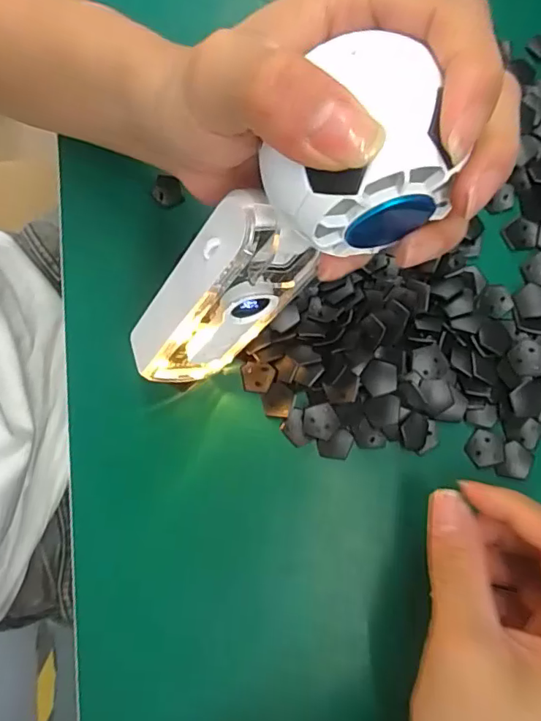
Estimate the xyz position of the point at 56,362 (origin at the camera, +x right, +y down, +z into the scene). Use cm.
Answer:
(-17.3, 0.1, 41.9)

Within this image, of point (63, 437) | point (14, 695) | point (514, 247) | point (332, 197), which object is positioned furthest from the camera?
point (14, 695)

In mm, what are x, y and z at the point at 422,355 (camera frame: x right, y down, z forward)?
(78, -3, 264)

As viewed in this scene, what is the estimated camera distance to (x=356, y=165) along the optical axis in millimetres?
126

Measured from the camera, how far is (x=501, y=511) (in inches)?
8.22

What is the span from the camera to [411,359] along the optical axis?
26.5 cm

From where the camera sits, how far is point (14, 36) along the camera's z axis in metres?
0.248

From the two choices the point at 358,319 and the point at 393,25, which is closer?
the point at 393,25

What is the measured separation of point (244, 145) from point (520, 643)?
0.643 feet

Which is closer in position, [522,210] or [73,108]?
[73,108]

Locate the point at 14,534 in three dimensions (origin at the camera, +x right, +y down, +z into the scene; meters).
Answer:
(-0.190, 0.129, 0.387)

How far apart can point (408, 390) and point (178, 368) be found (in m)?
0.116

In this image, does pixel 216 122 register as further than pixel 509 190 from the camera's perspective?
No

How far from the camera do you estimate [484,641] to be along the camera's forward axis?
0.594 ft

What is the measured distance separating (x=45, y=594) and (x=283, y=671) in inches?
9.49

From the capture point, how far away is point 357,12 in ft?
0.480

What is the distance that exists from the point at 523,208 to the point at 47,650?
1069 mm

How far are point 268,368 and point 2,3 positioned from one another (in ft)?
0.724

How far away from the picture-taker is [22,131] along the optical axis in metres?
1.114

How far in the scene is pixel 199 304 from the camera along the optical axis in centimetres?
20.7

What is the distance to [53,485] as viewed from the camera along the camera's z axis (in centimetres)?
40.0

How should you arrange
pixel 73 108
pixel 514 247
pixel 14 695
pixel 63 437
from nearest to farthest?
pixel 73 108
pixel 514 247
pixel 63 437
pixel 14 695

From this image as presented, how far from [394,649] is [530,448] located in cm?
12.6
